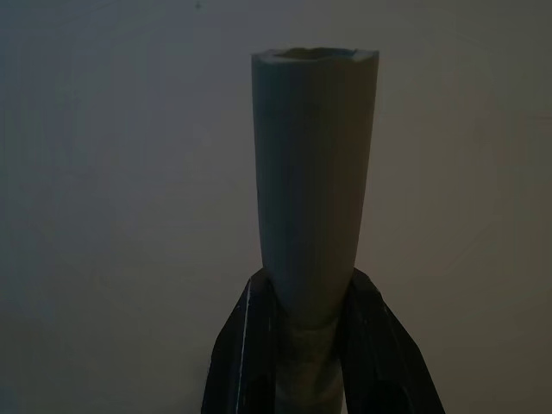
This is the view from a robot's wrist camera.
Point 292,183 sits 6.7 centimetres from the camera.
In this image, the depth of point 352,144 is roughly 6.6 centimetres.
Subtracting the depth of point 260,150 from that of point 159,172 gives 36.5 centimetres.
The depth of point 296,236 is 7.2 centimetres.
In camera coordinates, point 354,114 has a depth of 6.4 centimetres.
